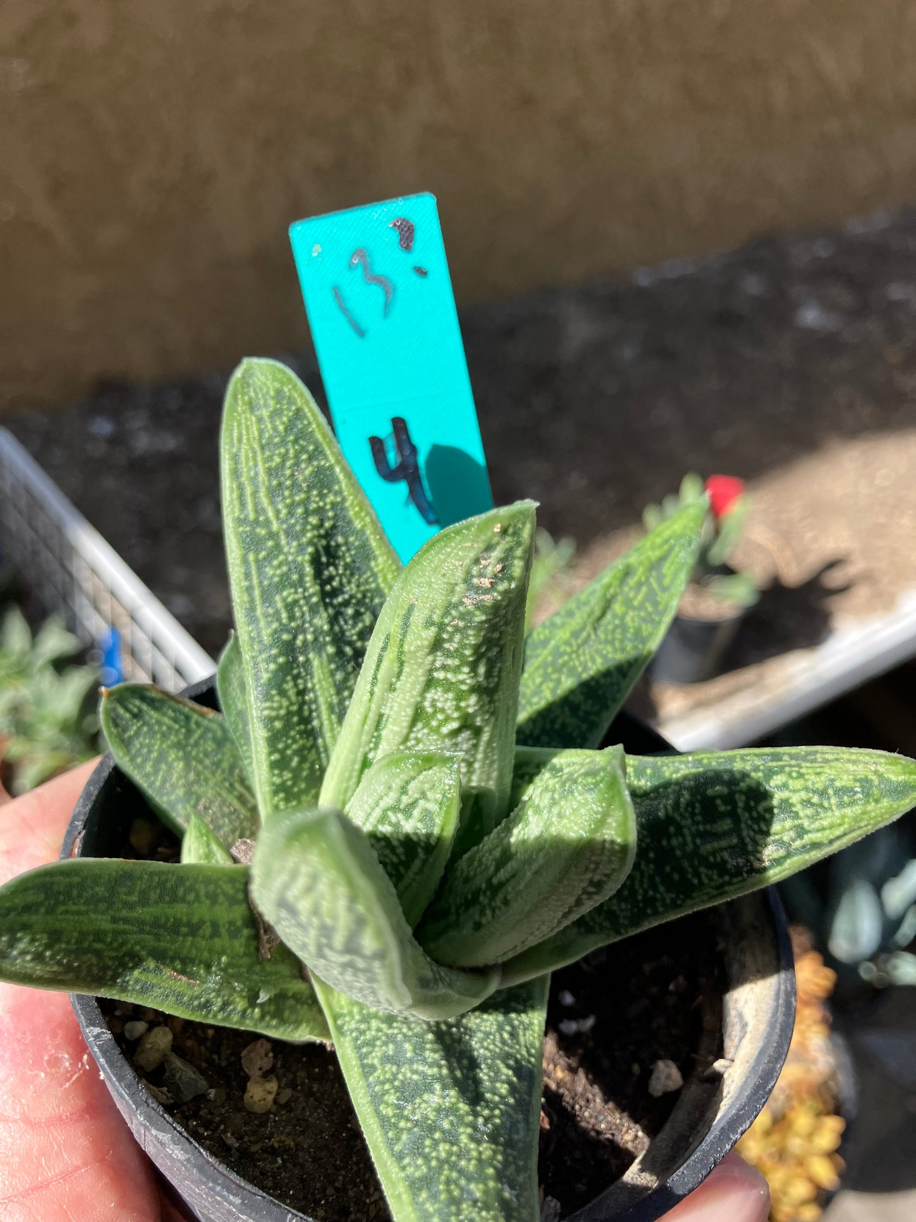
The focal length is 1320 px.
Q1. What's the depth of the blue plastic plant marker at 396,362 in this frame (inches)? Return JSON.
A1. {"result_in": 6.3}

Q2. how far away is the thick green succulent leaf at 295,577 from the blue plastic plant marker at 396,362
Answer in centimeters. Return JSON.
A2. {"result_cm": 3.3}

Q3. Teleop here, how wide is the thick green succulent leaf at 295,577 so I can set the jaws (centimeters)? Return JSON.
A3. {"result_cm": 1.8}

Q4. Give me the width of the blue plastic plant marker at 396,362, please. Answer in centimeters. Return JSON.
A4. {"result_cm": 1.7}

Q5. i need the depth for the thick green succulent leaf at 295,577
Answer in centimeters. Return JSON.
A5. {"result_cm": 14.4}

